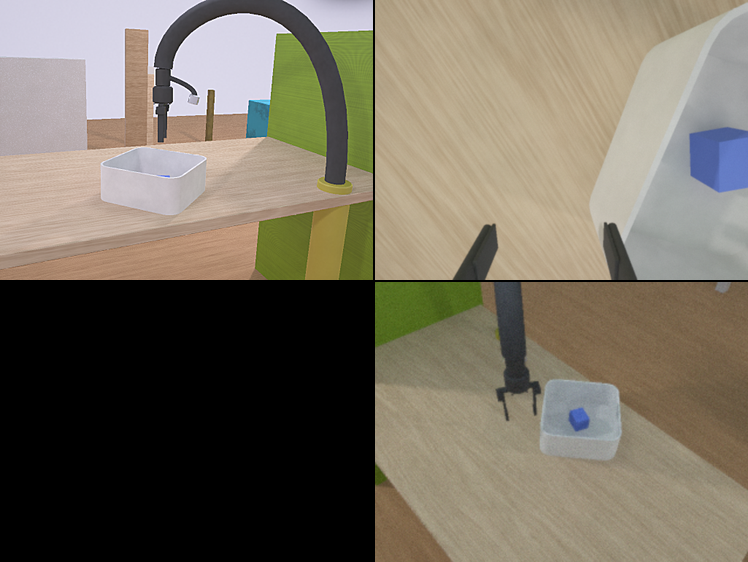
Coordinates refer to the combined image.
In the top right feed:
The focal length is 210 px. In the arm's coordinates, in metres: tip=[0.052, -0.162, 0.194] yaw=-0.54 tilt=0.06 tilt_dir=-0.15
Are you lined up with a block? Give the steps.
Block: pixel (720, 158)
Going straight down, the gripper lands at: (551, 173)
Gap right in the image: about 0.148 m
Gap up in the image: about 0.025 m
Image right, in the arm's axes = (cos(yaw), sin(yaw)) = (cos(-0.54), sin(-0.54)) = (0.858, -0.514)
Image up, in the arm's axes = (-sin(yaw), cos(yaw)) = (0.514, 0.858)
Move = gap right * image right + gap up * image up = 0.148 * (0.858, -0.514) + 0.025 * (0.514, 0.858) = (0.140, -0.055) m
Goal = tip + move = (0.052, -0.162) + (0.140, -0.055) = (0.192, -0.217) m
Distance to move = sqrt(0.140^2 + (-0.055)^2) = 0.150 m
Lined up (within 0.02 m)? 0.150 >= 0.02, so no
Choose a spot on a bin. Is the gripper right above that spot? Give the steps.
Bin: pixel (674, 201)
Going straight down, the gripper lands at: (551, 173)
Gap right in the image: about 0.137 m
Gap up in the image: about -0.038 m
Image right, in the arm's axes = (cos(yaw), sin(yaw)) = (cos(-0.54), sin(-0.54)) = (0.858, -0.514)
Image up, in the arm's axes = (-sin(yaw), cos(yaw)) = (0.514, 0.858)
Move = gap right * image right + gap up * image up = 0.137 * (0.858, -0.514) + (-0.038) * (0.514, 0.858) = (0.098, -0.103) m
Goal = tip + move = (0.052, -0.162) + (0.098, -0.103) = (0.150, -0.265) m
Distance to move = sqrt(0.098^2 + (-0.103)^2) = 0.142 m
Lined up (within 0.02 m)? 0.142 >= 0.02, so no
